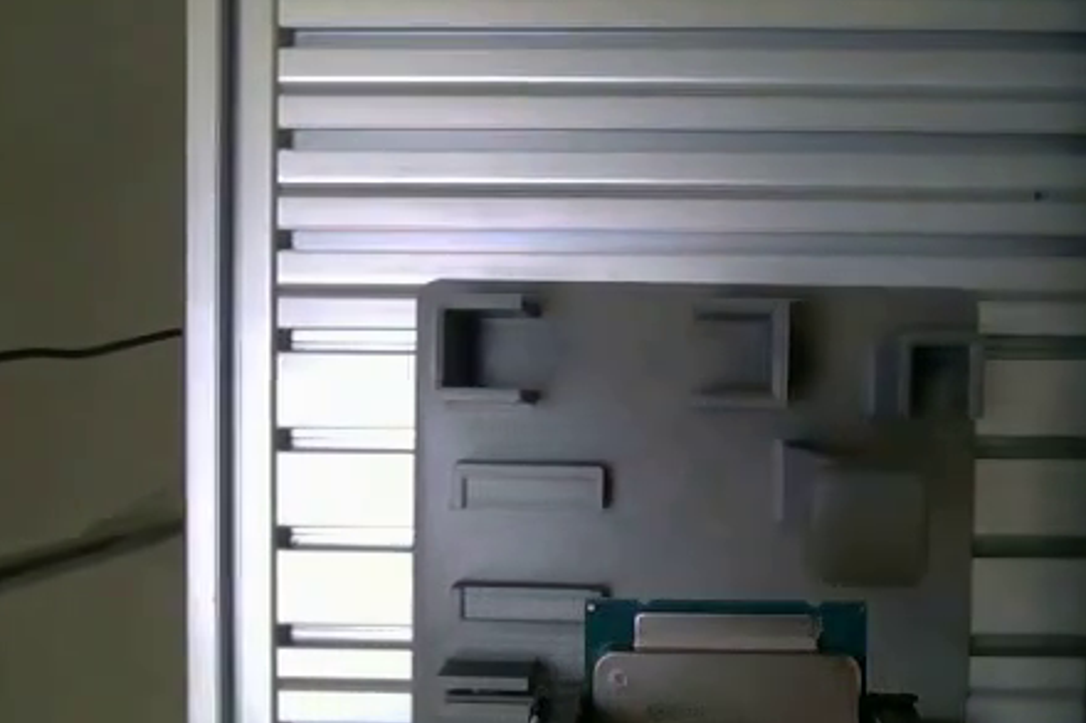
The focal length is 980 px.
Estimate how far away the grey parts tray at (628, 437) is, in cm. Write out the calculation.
Actual span ≈ 21.6 cm
Edge pixels: (418, 534), (971, 534)
Apparent span = 971 − 418 = 553 px
Distance = focal length × actual span / apparent span = 980 × 21.6 / 553 = 38.3 cm
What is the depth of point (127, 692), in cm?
122.5
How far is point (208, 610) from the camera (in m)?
0.390
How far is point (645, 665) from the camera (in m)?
0.156
